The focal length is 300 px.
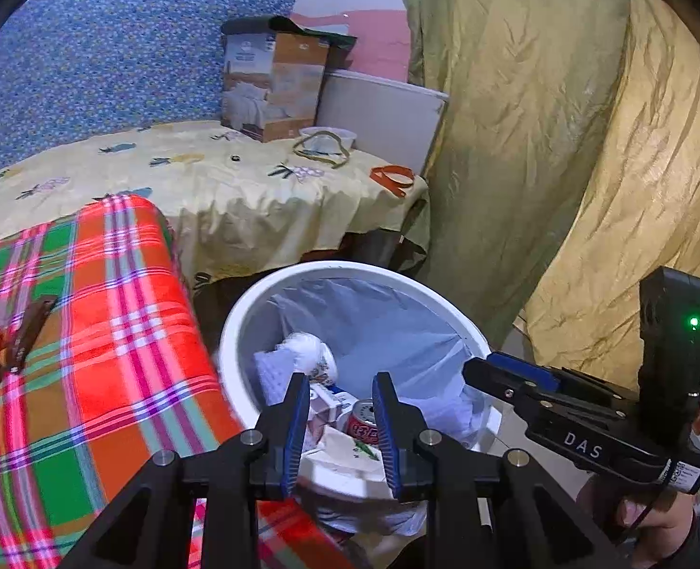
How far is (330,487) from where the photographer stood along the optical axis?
13.5 cm

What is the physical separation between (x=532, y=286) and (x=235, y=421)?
39.04 inches

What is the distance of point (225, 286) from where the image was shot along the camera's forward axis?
2.148ft

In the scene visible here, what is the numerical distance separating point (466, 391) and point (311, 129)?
119.3 centimetres

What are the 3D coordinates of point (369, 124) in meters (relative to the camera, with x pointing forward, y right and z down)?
(1.124, 0.083, -0.679)

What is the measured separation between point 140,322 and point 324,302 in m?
0.193

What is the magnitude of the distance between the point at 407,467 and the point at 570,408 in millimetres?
98

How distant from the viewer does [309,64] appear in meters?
0.997

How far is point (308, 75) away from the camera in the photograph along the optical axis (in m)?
1.038

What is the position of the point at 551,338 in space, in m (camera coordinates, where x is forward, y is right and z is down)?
(0.847, 0.705, 0.176)

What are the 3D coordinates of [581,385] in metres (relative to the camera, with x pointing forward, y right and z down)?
(0.150, 0.162, 0.066)

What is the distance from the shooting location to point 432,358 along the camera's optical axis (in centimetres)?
30.5

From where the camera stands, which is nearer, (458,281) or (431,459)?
(431,459)

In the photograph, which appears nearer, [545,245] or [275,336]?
[275,336]

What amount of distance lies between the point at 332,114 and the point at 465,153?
2.259 feet

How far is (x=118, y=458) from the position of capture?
0.109 meters

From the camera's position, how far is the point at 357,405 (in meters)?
0.273

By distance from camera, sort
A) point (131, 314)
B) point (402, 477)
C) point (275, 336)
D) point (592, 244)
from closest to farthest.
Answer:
point (402, 477)
point (131, 314)
point (275, 336)
point (592, 244)

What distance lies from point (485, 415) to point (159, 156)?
1.033 m

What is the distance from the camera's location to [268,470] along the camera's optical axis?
0.212ft

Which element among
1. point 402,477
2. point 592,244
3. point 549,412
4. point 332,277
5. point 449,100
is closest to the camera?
point 402,477

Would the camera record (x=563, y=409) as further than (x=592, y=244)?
No

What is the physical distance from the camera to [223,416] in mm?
157
